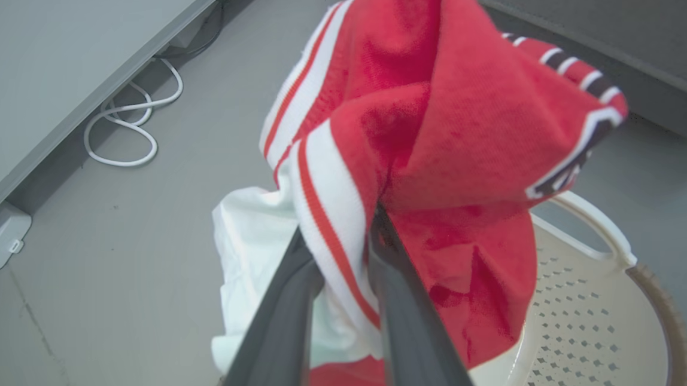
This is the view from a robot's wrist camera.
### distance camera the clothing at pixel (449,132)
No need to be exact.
about 62 mm

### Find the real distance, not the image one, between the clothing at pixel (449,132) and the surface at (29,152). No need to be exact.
about 569 mm

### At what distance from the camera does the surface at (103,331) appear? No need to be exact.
about 373 mm

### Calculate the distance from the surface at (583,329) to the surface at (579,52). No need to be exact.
about 280 mm

